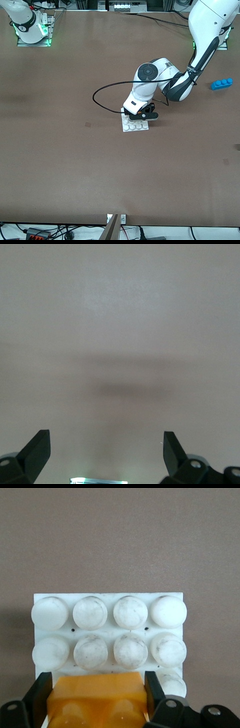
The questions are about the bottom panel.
(1) The yellow block at column 96, row 701 closer than 4 cm to the fingertips?
Solution: yep
